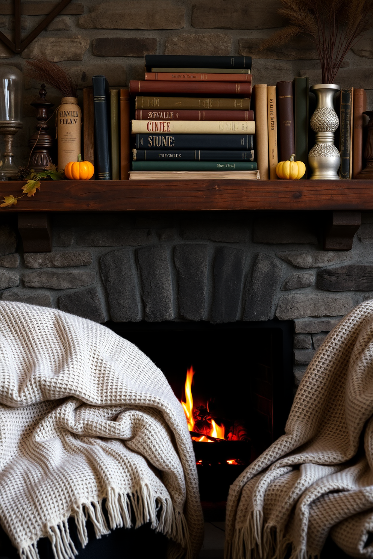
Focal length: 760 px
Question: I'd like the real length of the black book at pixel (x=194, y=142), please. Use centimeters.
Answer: 22.5

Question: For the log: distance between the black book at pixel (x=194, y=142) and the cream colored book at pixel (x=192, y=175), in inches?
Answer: 2.6

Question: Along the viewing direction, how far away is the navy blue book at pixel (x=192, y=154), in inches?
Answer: 57.7

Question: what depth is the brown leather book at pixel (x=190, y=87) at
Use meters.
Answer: 1.467

